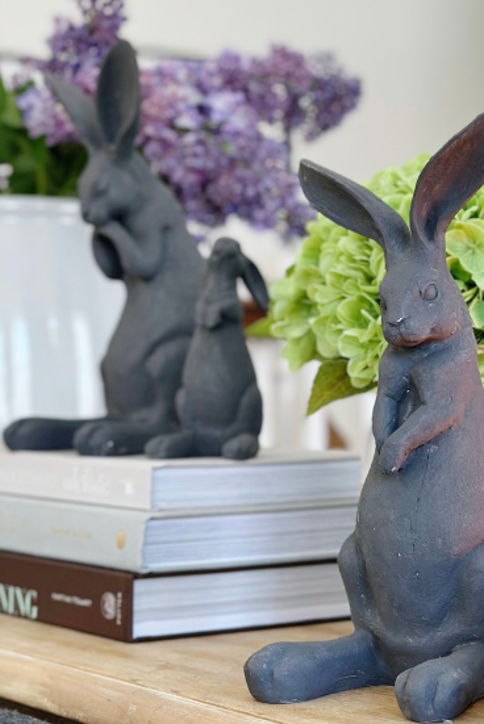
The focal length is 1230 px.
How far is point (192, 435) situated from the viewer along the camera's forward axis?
89 centimetres

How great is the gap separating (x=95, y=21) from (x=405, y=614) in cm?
72

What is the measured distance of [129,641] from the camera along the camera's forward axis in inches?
31.7

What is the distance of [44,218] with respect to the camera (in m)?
1.15

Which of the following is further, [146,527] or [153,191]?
[153,191]

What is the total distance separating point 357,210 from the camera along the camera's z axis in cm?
65

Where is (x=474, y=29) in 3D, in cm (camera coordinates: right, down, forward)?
(78, -111, 403)

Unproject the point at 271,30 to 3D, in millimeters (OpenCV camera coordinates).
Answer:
(88, -994, 3631)

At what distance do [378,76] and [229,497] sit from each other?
3.15m

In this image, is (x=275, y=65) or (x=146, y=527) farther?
(x=275, y=65)

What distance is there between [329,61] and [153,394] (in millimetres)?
448

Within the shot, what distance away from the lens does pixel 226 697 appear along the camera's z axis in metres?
0.65

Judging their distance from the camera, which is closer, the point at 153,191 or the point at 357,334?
the point at 357,334

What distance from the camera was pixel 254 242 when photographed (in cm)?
339

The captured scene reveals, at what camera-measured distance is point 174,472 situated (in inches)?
32.3

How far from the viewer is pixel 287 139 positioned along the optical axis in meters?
1.20

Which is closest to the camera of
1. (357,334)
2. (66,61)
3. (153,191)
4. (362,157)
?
(357,334)

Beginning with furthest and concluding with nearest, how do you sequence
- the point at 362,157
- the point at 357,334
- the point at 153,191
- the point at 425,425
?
the point at 362,157
the point at 153,191
the point at 357,334
the point at 425,425

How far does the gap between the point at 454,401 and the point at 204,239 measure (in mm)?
583

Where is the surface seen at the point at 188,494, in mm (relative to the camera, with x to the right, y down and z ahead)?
(-35, 88, 828)

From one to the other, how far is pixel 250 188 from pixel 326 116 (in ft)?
0.38

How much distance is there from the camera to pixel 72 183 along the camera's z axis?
3.99 feet

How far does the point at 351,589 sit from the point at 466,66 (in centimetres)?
357
